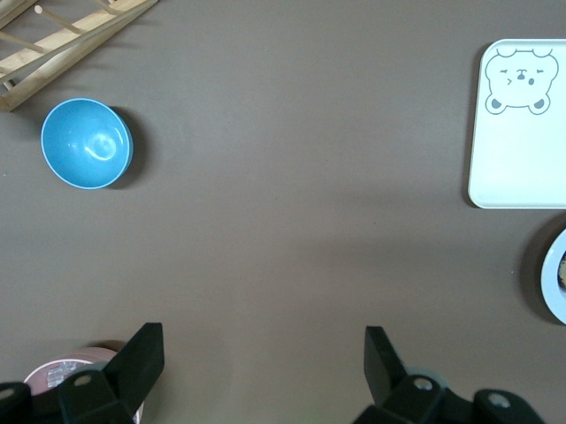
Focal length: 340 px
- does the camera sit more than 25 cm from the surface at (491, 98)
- Yes.
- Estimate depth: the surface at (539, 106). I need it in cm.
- 55.1 cm.
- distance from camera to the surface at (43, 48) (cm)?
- 48.2 cm.
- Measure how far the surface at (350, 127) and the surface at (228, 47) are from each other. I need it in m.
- 0.232 m.
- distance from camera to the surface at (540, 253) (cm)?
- 59.7 cm.
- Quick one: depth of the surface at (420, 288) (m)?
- 0.607 m.
